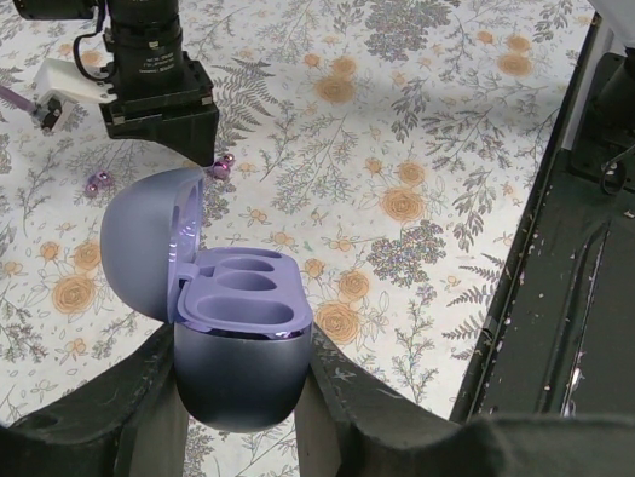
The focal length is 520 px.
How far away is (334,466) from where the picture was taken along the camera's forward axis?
7.7cm

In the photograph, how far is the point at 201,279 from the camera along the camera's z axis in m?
0.109

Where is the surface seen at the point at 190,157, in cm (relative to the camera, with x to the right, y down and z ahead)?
(-12.8, -8.0, 51.1)

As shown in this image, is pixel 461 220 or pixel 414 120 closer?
pixel 461 220

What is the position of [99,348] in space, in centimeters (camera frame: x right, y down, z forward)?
(-18.7, 9.4, 42.3)

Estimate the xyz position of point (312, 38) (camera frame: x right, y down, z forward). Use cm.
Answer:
(-0.8, -24.9, 66.2)

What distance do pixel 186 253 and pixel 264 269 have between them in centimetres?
1.9

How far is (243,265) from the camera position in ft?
0.421

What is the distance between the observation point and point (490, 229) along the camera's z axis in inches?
20.79

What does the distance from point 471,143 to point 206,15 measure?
0.371 meters

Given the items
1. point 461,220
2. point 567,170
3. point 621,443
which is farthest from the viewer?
point 567,170

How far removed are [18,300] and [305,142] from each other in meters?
0.329

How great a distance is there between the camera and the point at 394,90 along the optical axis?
62.3 cm

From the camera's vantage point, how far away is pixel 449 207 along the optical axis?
21.19 inches

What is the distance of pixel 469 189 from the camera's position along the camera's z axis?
553 mm

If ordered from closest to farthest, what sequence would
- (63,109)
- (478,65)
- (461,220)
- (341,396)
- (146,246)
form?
(341,396) → (146,246) → (63,109) → (461,220) → (478,65)

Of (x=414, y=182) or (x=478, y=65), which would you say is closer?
(x=414, y=182)

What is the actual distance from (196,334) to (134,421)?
0.022 metres

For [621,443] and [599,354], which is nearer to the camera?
[621,443]

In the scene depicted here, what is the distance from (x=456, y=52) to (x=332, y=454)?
0.663m

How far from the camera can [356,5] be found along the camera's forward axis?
704mm

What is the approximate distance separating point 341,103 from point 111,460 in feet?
1.889

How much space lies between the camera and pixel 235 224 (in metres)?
0.504
